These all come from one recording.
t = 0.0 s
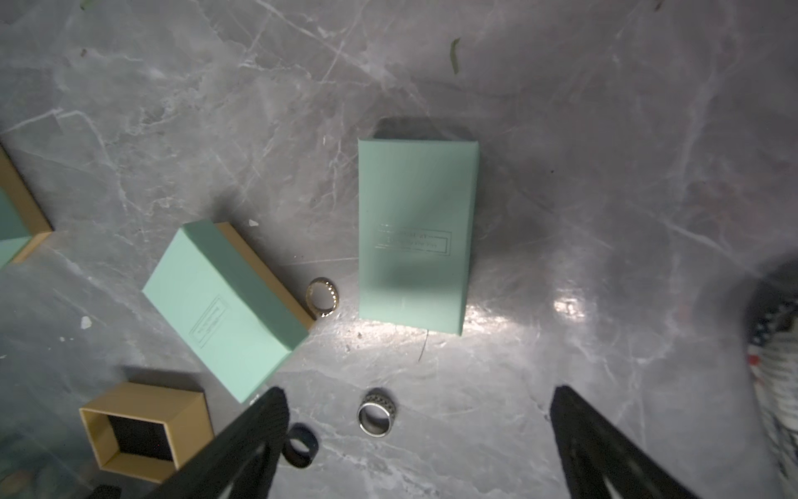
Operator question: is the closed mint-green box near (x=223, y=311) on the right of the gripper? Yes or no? No
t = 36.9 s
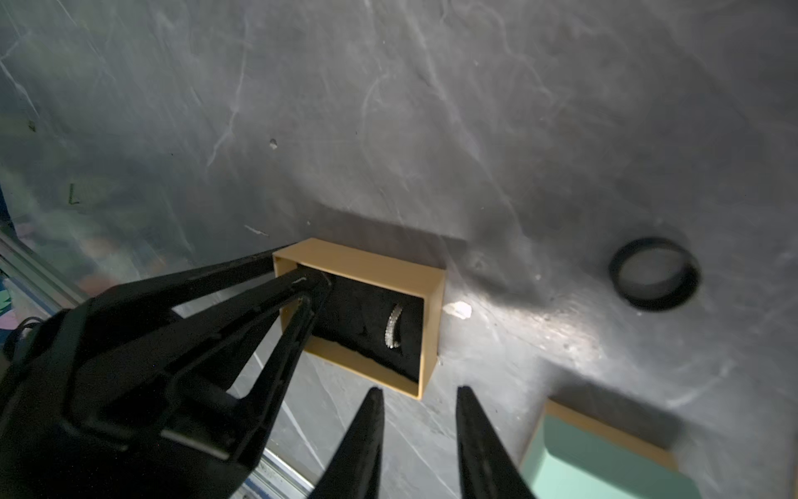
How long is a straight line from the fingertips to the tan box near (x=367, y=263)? 5.8 centimetres
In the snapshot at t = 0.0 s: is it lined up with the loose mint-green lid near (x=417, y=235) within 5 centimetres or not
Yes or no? Yes
